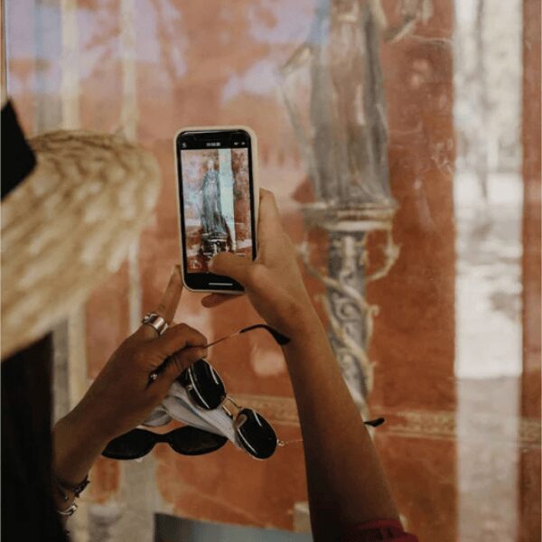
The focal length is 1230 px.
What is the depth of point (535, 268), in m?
1.01
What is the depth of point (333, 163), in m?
1.07
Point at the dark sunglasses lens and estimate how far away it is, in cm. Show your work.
Position in the image: (195, 441)
Opposite edges: (168, 439), (225, 443)
Span in the image = sqrt((225 - 168)^2 + (443 - 439)^2) = 57 px
Physical span: about 5.3 cm
Depth = focal length * physical span / span in the image = 1230 * 5.3 / 57 = 114.4 cm
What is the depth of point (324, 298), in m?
1.08
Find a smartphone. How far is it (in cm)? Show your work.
Position in the image: (215, 200)
Opposite edges: (211, 291), (219, 126)
Span in the image = sqrt((219 - 211)^2 + (291 - 126)^2) = 165 px
Physical span: about 14.7 cm
Depth = focal length * physical span / span in the image = 1230 * 14.7 / 165 = 109.6 cm
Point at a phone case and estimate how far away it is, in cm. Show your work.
Position in the image: (253, 186)
Opposite edges: (202, 291), (228, 126)
Span in the image = sqrt((228 - 202)^2 + (291 - 126)^2) = 167 px
Physical span: about 14.6 cm
Depth = focal length * physical span / span in the image = 1230 * 14.6 / 167 = 107.5 cm
